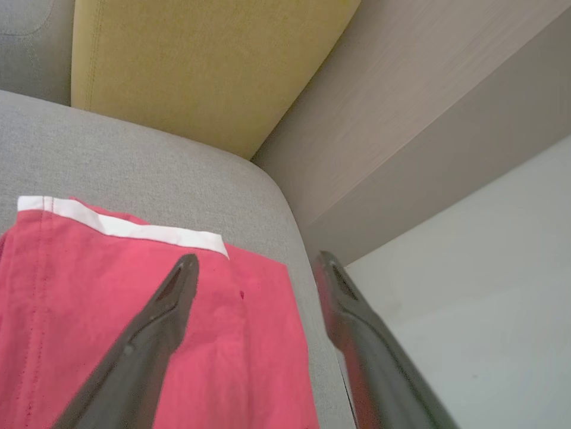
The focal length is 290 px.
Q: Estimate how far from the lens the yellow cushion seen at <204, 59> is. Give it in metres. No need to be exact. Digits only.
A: 0.36
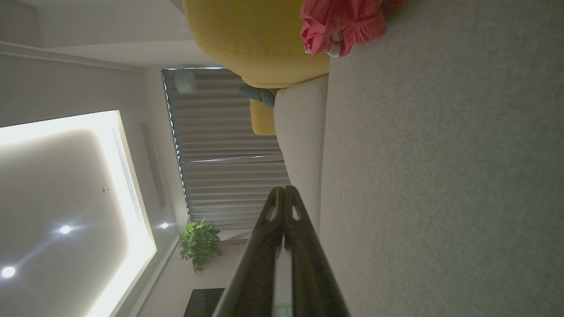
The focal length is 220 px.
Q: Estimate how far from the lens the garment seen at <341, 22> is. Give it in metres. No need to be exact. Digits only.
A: 0.14
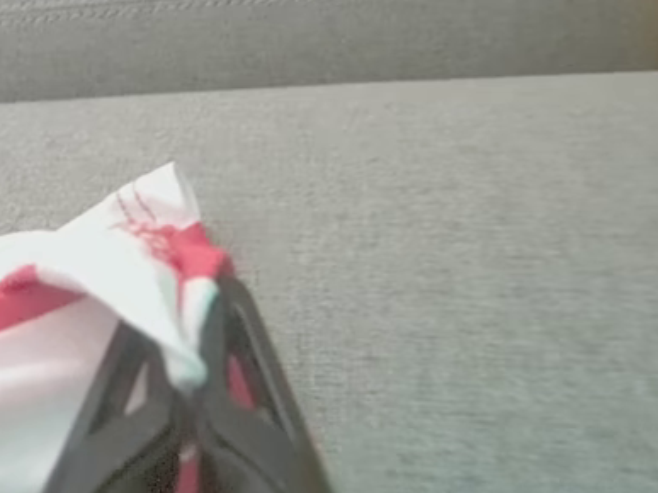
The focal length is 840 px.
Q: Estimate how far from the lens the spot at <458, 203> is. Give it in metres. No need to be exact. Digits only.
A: 0.23
